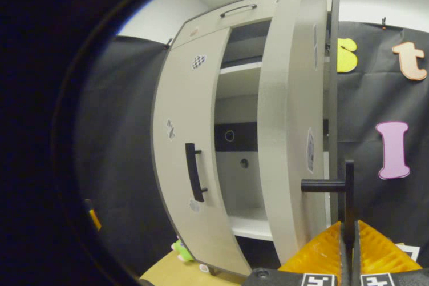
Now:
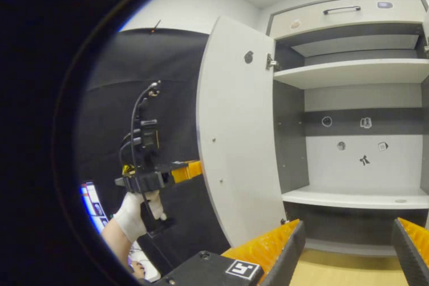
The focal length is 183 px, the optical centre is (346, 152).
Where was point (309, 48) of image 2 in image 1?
hidden
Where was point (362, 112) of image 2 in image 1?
hidden
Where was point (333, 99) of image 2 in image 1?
[235, 111]
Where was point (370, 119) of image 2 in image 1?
hidden
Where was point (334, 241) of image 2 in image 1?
hidden
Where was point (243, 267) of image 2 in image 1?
on the gripper
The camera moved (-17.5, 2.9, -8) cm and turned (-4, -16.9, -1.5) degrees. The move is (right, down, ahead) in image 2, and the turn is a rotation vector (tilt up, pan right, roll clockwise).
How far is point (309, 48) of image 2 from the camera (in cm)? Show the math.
Same point in image 1: hidden, so can't triangulate
Estimated depth ≈ 60.0 cm
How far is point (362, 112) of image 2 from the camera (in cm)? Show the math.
Same point in image 1: hidden, so can't triangulate
Estimated depth ≈ 73.9 cm
